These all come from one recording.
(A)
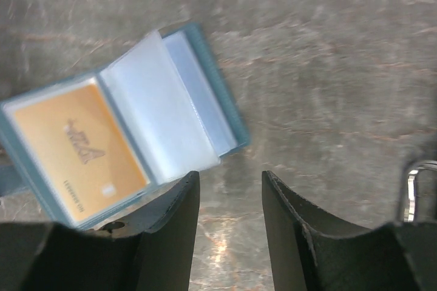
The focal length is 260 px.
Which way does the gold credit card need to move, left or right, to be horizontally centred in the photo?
right
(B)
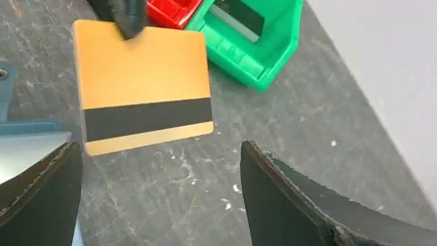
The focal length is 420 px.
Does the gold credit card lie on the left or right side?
left
